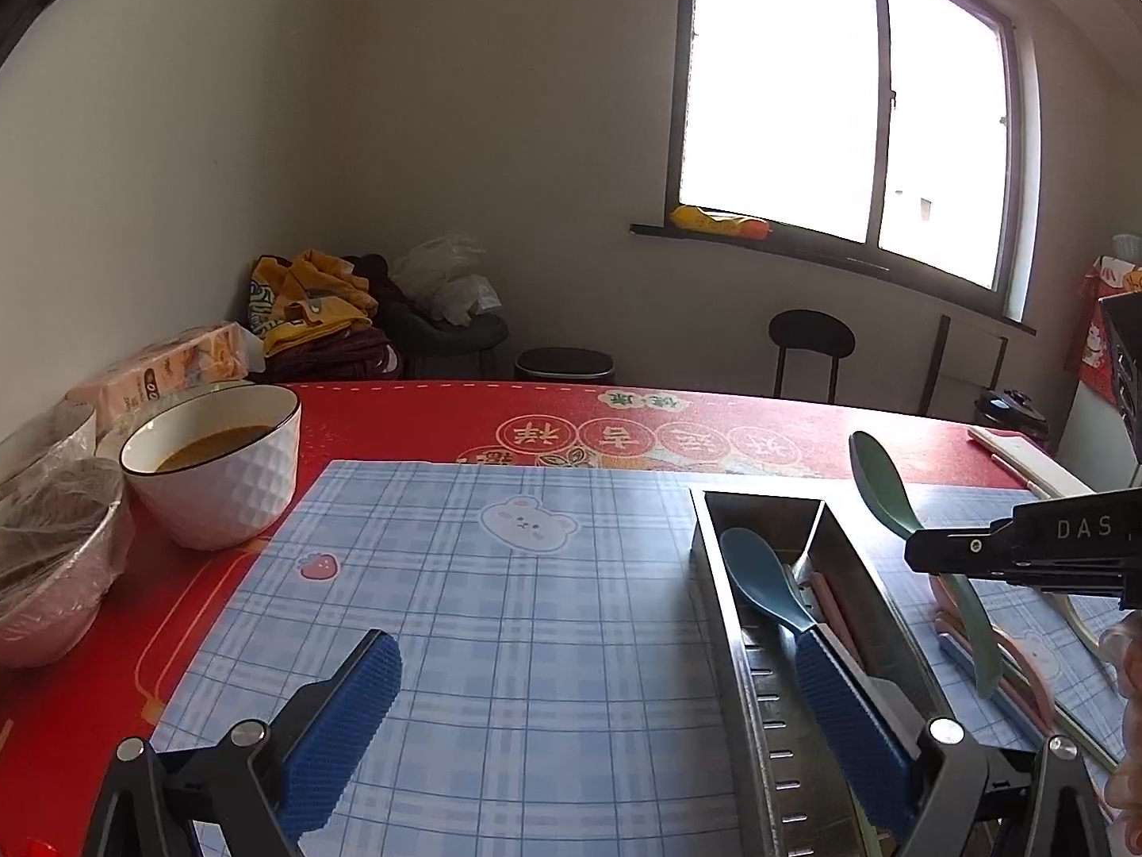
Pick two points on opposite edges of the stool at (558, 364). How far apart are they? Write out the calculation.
Actual span ≈ 22.7 cm
Endpoints: (516, 362), (614, 367)
Span in the image = √((614 - 516)² + (367 - 362)²) = 98 px
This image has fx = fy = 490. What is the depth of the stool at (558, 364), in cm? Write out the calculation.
Depth = focal length × actual span / span in the image = 490 × 22.7 / 98 = 113.5 cm
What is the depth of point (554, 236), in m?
1.09
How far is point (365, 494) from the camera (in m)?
0.33
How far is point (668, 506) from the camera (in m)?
0.35
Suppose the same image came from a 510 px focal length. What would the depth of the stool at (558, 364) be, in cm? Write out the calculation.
Depth = focal length × actual span / span in the image = 510 × 22.7 / 98 = 118.1 cm
